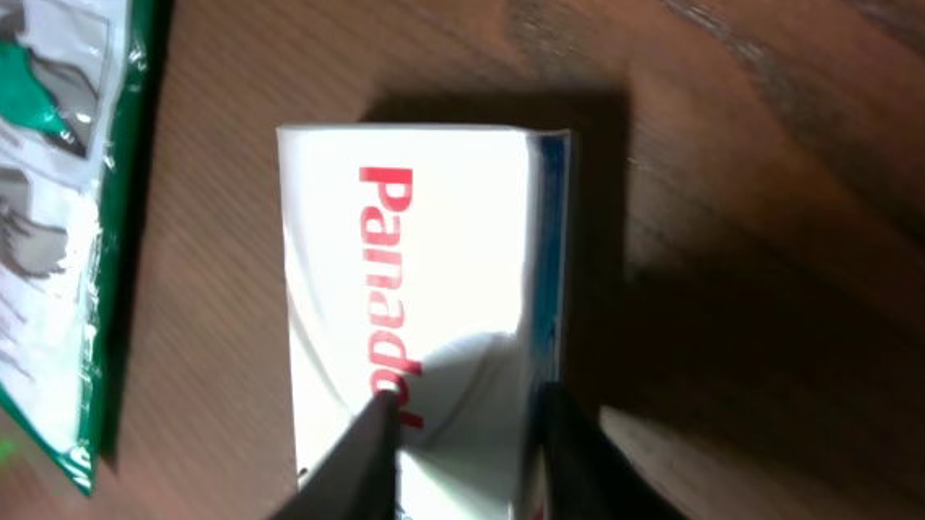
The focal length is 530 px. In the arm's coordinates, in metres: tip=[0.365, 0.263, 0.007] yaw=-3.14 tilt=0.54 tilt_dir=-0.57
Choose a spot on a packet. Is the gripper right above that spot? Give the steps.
Packet: at (54, 38)
Where the gripper would land: (459, 433)
Offset right in the image ~ -0.121 m
Offset up in the image ~ 0.080 m
Image right, in the arm's axes = (cos(yaw), sin(yaw)) = (cos(-3.14), sin(-3.14)) = (-1.000, -0.002)
Image up, in the arm's axes = (-sin(yaw), cos(yaw)) = (0.002, -1.000)
Move = offset right * image right + offset up * image up = -0.121 * (-1.000, -0.002) + 0.080 * (0.002, -1.000) = (0.121, -0.080) m
New position = tip + move = (0.365, 0.263) + (0.121, -0.080) = (0.486, 0.183) m
Length of the move = sqrt(0.121**2 + (-0.080)**2) = 0.145 m
Lined up (within 0.02 m)? 0.145 >= 0.02, so no
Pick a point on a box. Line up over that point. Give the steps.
Box: at (423, 207)
Where the gripper would land: (459, 433)
Offset right in the image ~ -0.004 m
Offset up in the image ~ 0.042 m
Image right, in the arm's axes = (cos(yaw), sin(yaw)) = (cos(-3.14), sin(-3.14)) = (-1.000, -0.002)
Image up, in the arm's axes = (-sin(yaw), cos(yaw)) = (0.002, -1.000)
Move = offset right * image right + offset up * image up = -0.004 * (-1.000, -0.002) + 0.042 * (0.002, -1.000) = (0.004, -0.042) m
New position = tip + move = (0.365, 0.263) + (0.004, -0.042) = (0.369, 0.221) m
Length of the move = sqrt(0.004**2 + (-0.042)**2) = 0.042 m
Lined up already (within 0.02 m)? 0.042 >= 0.02, so no
